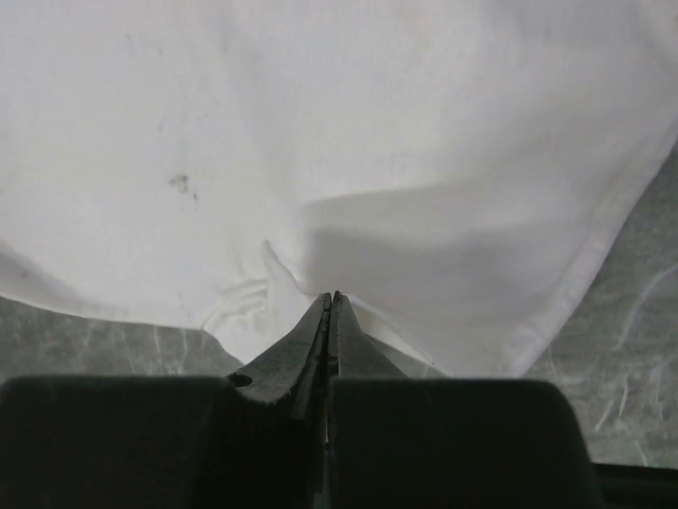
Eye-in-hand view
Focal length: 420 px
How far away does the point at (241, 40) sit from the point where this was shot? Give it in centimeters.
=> I'd estimate 21.7 cm.
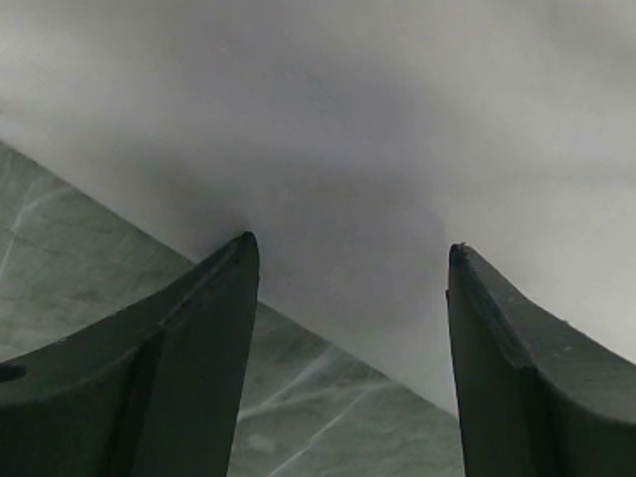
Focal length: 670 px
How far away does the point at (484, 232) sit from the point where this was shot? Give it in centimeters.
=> I'd estimate 17.2 cm.
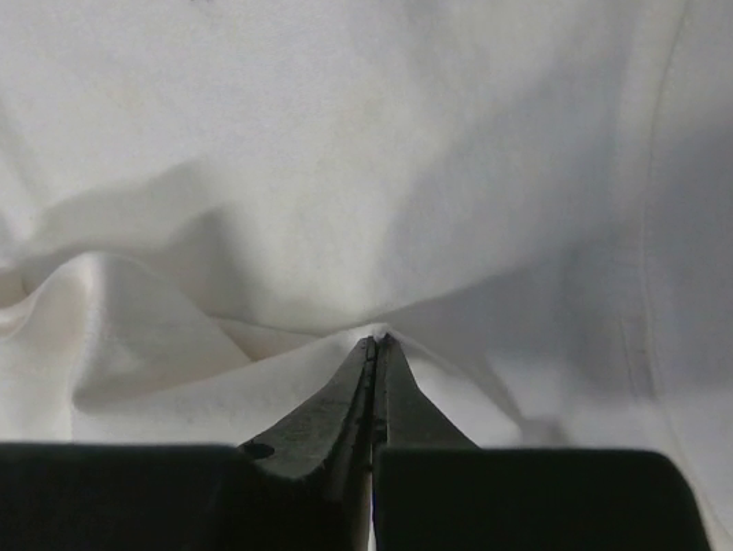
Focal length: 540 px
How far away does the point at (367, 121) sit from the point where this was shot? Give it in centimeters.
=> I'd estimate 14.1 cm.
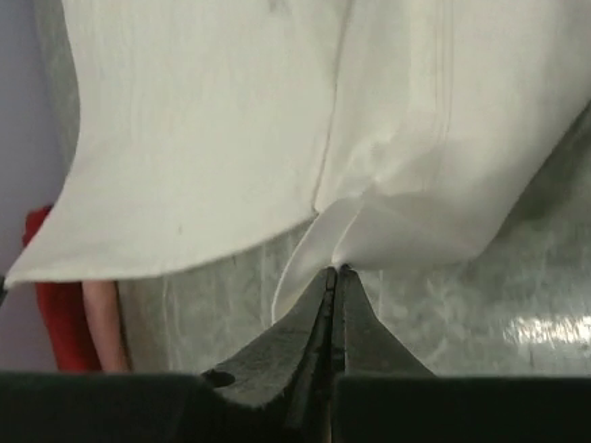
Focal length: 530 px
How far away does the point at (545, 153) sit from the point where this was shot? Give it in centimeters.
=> I'd estimate 14.9 cm.
